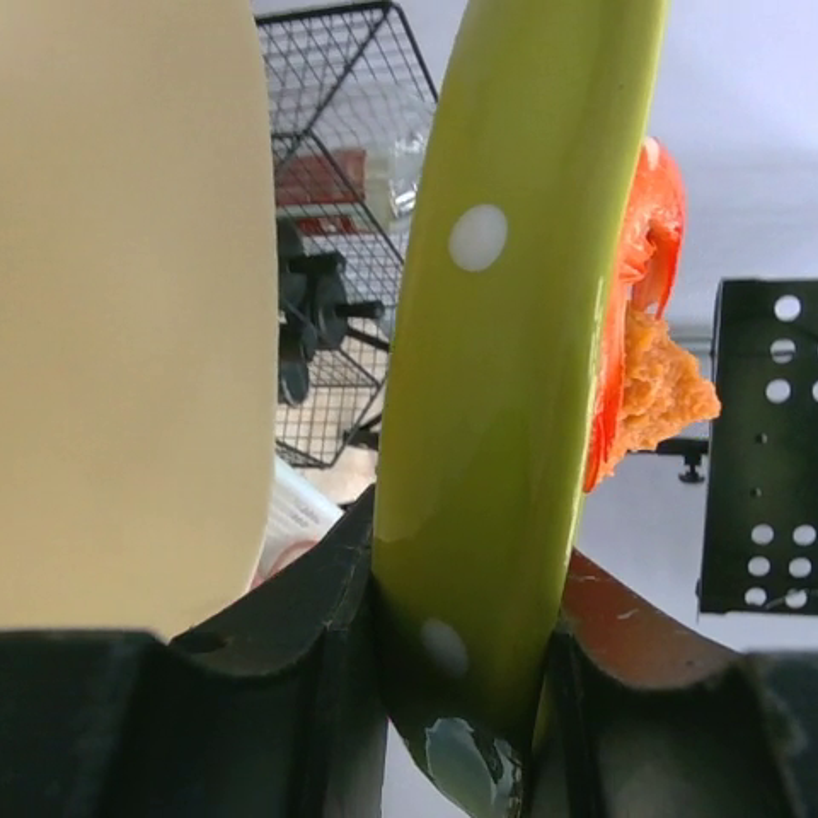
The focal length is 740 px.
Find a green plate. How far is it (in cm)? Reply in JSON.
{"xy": [539, 128], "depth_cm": 7.9}
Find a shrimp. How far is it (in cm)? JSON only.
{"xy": [655, 392], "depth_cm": 14.9}
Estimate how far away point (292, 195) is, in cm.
51.1
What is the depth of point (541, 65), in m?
0.079
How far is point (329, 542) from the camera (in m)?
0.110
